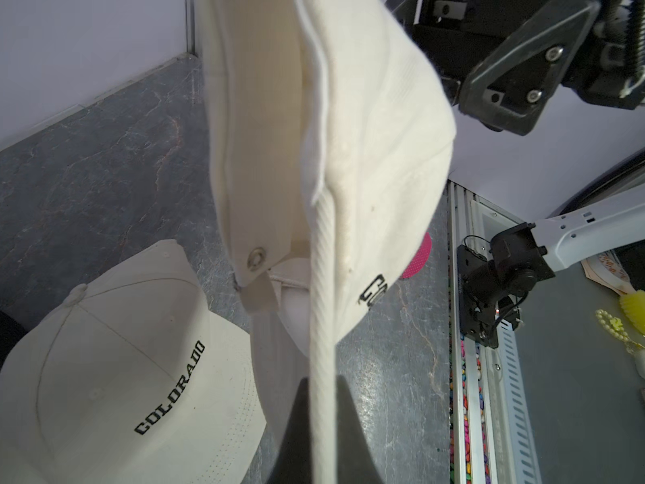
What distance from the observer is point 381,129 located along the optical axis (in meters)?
0.080

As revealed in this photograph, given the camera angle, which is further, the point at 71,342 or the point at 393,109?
the point at 71,342

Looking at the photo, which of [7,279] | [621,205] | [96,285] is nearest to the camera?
[96,285]

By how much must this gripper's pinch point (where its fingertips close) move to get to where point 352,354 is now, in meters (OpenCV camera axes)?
(0.043, 0.098, 0.288)

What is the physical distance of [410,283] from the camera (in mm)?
494

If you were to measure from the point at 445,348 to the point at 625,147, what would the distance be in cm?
58.2

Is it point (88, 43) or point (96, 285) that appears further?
point (88, 43)

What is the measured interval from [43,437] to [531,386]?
61.9 centimetres

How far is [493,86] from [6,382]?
14.03 inches

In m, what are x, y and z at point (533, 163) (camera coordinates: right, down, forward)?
(0.504, -0.175, 0.662)

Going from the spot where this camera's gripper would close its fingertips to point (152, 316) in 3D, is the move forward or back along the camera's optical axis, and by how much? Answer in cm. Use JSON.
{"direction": "forward", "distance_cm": 13.3}

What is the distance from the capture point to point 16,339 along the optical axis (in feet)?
0.808

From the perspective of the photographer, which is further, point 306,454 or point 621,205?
point 621,205

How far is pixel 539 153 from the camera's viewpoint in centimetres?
64.2

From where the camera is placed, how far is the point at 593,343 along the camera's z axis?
585 mm

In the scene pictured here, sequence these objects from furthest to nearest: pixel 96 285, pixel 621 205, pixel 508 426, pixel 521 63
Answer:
pixel 508 426 > pixel 621 205 > pixel 96 285 > pixel 521 63

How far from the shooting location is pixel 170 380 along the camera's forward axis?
23.2 cm

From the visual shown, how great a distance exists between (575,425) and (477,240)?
0.341 meters

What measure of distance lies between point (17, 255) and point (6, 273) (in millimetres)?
22

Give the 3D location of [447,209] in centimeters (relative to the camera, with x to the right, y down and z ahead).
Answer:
(30.2, -7.4, 66.7)

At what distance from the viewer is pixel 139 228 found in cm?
36.6

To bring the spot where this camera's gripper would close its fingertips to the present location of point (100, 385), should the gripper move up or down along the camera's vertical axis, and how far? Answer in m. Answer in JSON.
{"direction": "down", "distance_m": 0.051}

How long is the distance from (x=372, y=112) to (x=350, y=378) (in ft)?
1.169

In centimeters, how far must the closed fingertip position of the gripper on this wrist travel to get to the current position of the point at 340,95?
8.8

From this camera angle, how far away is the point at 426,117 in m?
0.095

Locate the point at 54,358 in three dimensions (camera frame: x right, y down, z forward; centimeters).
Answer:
(-19.2, 7.8, 19.0)

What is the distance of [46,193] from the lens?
34.6 centimetres
